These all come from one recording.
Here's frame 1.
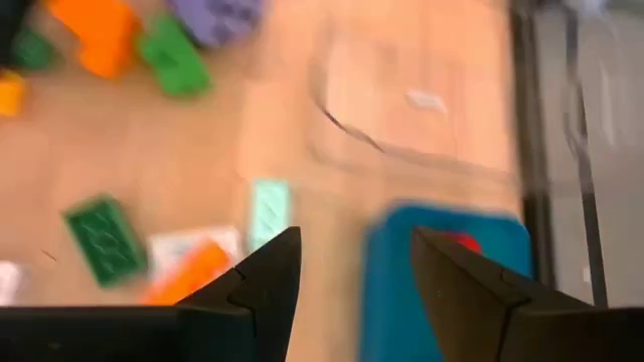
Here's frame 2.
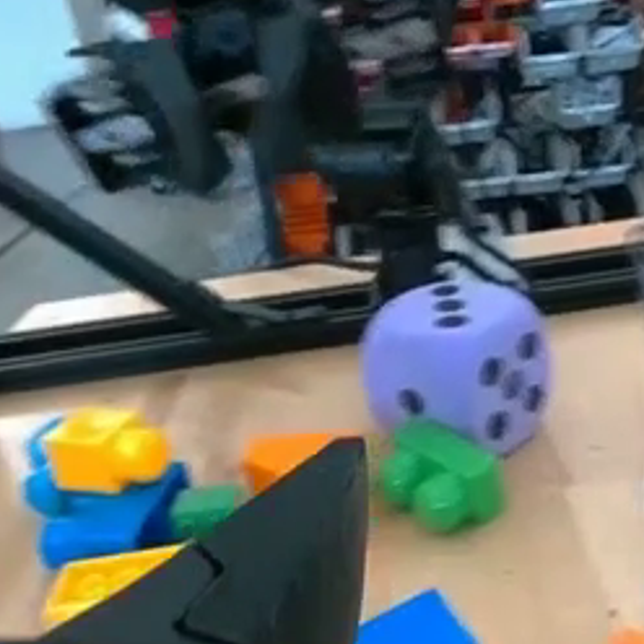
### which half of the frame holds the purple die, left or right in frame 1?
left

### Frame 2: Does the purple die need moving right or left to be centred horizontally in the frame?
left

